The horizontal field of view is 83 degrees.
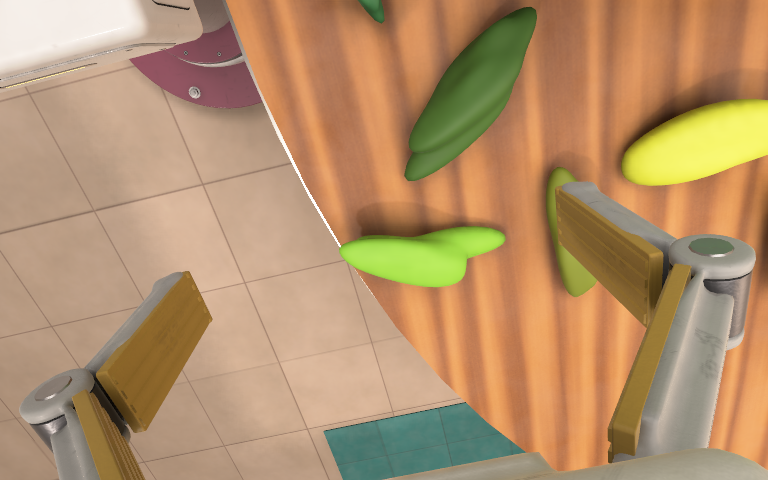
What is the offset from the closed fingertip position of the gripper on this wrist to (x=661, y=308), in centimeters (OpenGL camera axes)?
(6.3, -0.8, 8.1)

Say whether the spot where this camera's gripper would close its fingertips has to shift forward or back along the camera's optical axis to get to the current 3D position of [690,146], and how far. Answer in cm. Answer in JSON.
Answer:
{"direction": "forward", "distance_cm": 15.2}

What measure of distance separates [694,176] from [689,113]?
0.165 feet

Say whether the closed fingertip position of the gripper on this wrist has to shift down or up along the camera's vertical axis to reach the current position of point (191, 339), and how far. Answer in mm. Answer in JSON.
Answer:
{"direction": "down", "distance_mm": 31}

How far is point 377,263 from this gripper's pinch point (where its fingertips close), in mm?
175

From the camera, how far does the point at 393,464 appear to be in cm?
156.8

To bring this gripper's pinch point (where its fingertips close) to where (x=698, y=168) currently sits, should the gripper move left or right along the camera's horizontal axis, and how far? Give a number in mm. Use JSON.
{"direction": "right", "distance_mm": 246}

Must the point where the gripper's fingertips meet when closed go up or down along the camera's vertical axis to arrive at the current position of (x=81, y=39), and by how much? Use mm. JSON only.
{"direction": "up", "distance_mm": 91}

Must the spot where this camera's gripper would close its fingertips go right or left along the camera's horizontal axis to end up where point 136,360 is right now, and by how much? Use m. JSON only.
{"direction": "left", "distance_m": 0.072}

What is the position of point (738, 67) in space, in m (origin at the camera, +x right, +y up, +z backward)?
(0.275, 0.134, -0.335)

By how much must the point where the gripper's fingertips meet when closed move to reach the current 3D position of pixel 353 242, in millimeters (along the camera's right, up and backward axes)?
(-20, 4, -172)

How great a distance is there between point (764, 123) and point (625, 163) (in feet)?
0.297

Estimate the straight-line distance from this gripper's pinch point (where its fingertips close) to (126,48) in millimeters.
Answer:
151

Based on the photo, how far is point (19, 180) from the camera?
1.092 metres

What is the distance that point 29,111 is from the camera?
1.025 meters

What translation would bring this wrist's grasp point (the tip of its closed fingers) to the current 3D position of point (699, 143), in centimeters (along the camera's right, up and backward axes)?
(23.9, 7.8, -14.9)

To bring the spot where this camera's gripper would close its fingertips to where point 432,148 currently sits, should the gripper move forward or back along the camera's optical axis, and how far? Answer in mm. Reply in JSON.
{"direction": "forward", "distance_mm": 145}

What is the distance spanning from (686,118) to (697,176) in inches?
1.95

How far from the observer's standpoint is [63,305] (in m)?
1.247

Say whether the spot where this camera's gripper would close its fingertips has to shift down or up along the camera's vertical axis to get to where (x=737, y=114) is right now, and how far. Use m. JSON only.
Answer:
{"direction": "up", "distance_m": 0.096}
